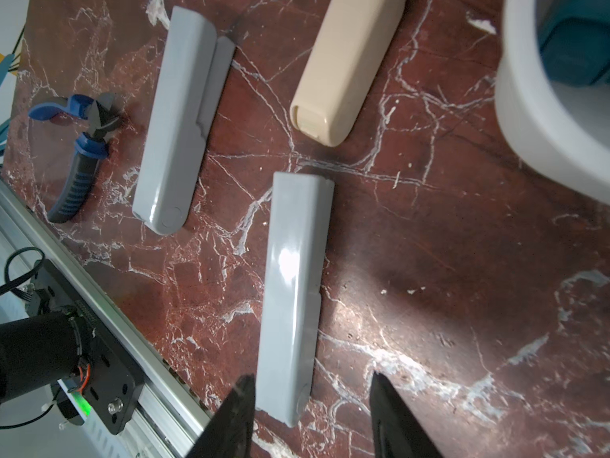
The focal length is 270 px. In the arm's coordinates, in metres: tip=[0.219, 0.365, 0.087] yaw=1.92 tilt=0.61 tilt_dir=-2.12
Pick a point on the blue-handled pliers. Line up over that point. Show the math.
Blue-handled pliers: pixel (82, 107)
Spot straight below the gripper: (362, 325)
Error right in the image ≈ -0.256 m
Error up in the image ≈ 0.161 m
Image right, in the arm's axes = (cos(yaw), sin(yaw)) = (cos(1.92), sin(1.92)) = (-0.342, 0.940)
Image up, in the arm's axes = (-sin(yaw), cos(yaw)) = (-0.940, -0.342)
Move = error right * image right + error up * image up = -0.256 * (-0.342, 0.940) + 0.161 * (-0.940, -0.342) = (-0.064, -0.296) m
New position = tip + move = (0.219, 0.365) + (-0.064, -0.296) = (0.155, 0.069) m
Distance to move = sqrt((-0.064)^2 + (-0.296)^2) = 0.303 m
Lined up before the move (within 0.02 m)? 0.303 >= 0.02, so no
